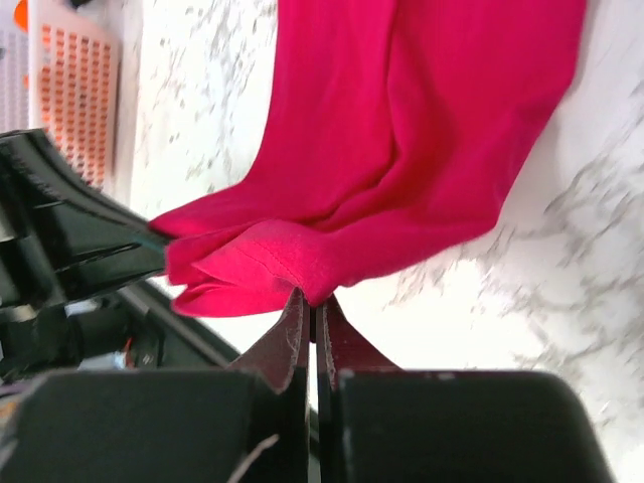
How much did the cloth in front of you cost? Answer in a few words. Can't tell from the photo.
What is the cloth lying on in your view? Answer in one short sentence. The cloth is lying on a white marble-patterned surface.
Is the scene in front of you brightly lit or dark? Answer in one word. Bright
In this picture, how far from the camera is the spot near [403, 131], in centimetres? About 22.7cm
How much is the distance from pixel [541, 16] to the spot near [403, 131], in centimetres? About 8.3cm
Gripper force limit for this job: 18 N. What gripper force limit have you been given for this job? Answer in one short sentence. The gripper force limit is 18 N.
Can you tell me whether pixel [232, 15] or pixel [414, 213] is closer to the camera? Pixel [414, 213]
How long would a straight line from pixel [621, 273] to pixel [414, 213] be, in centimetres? About 9.7cm
